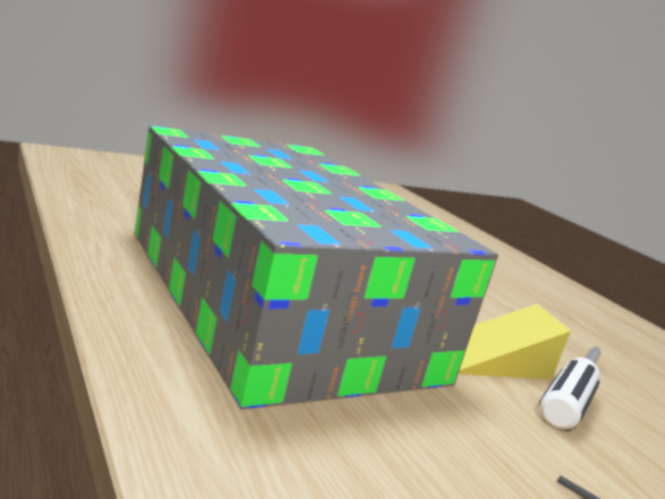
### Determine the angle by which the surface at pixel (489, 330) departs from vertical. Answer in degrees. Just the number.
65

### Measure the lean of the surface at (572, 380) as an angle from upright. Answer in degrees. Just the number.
82

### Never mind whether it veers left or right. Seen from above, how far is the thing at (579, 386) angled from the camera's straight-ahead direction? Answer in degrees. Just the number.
28

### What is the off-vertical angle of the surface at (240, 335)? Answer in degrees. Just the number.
0

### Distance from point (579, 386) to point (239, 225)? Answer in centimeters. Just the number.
23

